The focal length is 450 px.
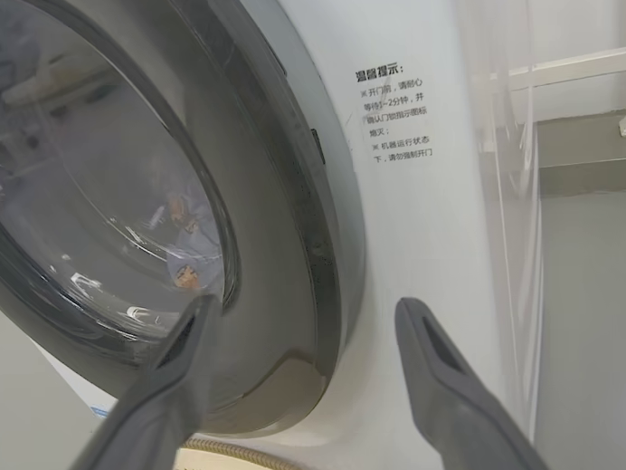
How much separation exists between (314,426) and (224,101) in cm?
30.7

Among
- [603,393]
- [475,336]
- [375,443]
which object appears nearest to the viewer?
[475,336]

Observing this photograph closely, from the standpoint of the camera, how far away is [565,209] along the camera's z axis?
852 mm

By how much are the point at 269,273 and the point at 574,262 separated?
68.3 cm

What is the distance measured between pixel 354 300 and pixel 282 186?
0.084 metres

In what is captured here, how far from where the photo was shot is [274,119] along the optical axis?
0.183 m

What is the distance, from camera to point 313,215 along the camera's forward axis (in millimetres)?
202

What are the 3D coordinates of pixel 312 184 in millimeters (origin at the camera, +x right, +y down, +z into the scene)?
(0, -22, 195)

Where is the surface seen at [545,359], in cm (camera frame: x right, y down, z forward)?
(31.0, 16.8, 59.9)

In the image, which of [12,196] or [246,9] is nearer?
[246,9]

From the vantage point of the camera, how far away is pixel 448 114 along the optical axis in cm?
19.3

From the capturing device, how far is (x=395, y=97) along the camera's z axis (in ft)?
0.646

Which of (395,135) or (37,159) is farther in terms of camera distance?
(37,159)

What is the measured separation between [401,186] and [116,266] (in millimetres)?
349

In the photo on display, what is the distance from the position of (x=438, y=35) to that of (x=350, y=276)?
0.389 ft

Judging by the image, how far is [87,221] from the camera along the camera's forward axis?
1.502ft

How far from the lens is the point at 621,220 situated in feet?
2.582

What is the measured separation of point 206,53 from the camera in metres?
0.172

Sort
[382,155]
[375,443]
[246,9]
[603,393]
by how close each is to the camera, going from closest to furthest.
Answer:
1. [246,9]
2. [382,155]
3. [375,443]
4. [603,393]

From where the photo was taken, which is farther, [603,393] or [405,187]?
[603,393]

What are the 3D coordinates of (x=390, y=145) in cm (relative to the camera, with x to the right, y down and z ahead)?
(3.7, -4.2, 21.1)

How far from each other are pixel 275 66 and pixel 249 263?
0.336ft

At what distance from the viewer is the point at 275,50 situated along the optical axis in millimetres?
186
